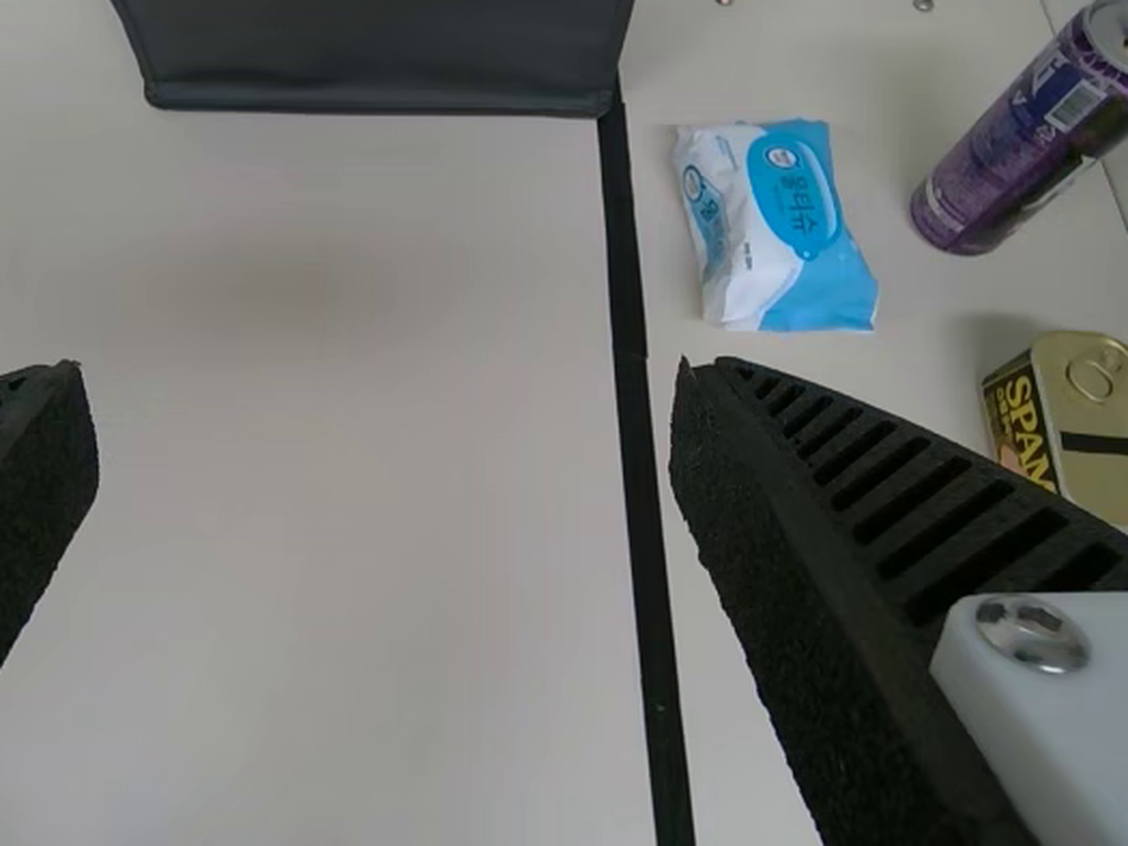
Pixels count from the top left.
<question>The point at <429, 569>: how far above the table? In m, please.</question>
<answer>It's 0.000 metres up.</answer>
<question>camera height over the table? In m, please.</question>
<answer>It's 0.430 metres up.</answer>
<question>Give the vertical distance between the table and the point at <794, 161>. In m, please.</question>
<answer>Its height is 0.054 metres.</answer>
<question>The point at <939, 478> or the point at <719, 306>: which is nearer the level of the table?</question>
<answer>The point at <719, 306> is lower.</answer>
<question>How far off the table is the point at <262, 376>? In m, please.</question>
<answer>Its height is 0.000 metres.</answer>
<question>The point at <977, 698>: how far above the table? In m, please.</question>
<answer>It's 0.366 metres up.</answer>
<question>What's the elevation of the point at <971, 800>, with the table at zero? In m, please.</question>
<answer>Its height is 0.368 metres.</answer>
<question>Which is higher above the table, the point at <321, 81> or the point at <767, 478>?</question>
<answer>The point at <767, 478> is higher.</answer>
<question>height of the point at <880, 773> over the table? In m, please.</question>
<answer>It's 0.360 metres up.</answer>
